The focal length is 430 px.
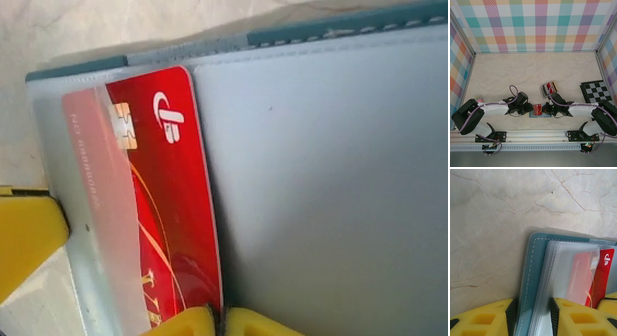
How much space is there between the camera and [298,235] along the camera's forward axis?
0.272 feet

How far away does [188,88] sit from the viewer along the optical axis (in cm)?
8.6

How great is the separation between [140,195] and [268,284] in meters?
0.039

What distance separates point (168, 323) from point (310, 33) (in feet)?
0.191

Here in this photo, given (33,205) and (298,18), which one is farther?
(33,205)

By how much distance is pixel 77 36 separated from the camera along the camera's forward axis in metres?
0.124

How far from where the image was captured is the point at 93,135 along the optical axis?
4.69 inches

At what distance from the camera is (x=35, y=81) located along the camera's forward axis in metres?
0.145

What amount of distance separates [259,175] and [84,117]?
61mm

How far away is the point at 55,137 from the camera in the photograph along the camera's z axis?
14.2 centimetres

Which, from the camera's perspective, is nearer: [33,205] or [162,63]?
[162,63]

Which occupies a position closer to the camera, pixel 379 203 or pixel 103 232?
pixel 379 203

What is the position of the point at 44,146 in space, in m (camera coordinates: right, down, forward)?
(-0.064, -0.008, 0.151)

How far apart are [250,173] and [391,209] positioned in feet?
0.090

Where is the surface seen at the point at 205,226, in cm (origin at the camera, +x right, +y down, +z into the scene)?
(-0.4, 1.3, 9.4)

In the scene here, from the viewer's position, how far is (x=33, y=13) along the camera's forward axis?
137mm

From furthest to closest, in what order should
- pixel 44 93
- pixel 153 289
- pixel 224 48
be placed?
pixel 44 93
pixel 153 289
pixel 224 48

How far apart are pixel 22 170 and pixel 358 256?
0.528ft

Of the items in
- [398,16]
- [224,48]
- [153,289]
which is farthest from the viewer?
[153,289]

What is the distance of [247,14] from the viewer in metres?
0.081

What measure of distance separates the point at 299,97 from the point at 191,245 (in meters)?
0.044

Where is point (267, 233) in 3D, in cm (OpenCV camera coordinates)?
(0.9, 1.3, 8.8)

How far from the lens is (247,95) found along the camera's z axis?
0.080m
